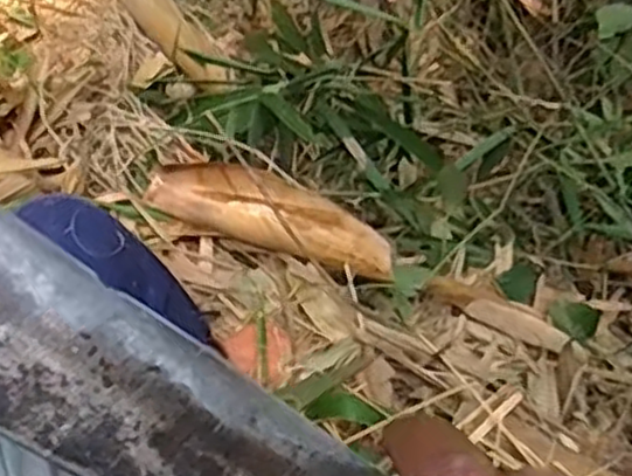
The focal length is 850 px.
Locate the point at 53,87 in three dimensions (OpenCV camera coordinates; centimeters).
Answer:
(-48.8, -28.0, 153.7)

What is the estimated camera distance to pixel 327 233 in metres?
1.19

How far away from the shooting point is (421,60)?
204.9cm

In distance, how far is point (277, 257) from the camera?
115.2 centimetres

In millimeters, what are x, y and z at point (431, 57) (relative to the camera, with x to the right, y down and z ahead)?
(270, -427, 2041)

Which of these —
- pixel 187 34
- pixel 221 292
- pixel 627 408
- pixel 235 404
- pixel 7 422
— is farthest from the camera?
pixel 187 34

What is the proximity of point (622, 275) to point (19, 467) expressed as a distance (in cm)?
170.4

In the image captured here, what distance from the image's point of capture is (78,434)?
0.551ft

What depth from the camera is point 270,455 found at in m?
0.19

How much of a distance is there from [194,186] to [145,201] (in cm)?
7.0

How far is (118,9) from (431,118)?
0.81 meters

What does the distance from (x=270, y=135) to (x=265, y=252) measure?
247 millimetres

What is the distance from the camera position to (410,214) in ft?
4.67

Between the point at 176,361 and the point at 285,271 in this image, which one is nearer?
the point at 176,361

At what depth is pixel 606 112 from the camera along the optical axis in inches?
70.34

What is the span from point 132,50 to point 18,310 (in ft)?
5.12

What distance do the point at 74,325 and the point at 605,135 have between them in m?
1.62

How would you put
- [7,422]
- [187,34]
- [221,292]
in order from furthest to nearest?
[187,34]
[221,292]
[7,422]

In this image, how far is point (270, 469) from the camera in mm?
186

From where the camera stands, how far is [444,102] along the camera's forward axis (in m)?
2.07

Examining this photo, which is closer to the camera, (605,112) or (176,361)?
(176,361)

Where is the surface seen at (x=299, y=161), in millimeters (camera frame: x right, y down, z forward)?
(-30, -129, 1436)

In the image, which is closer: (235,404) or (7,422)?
(7,422)
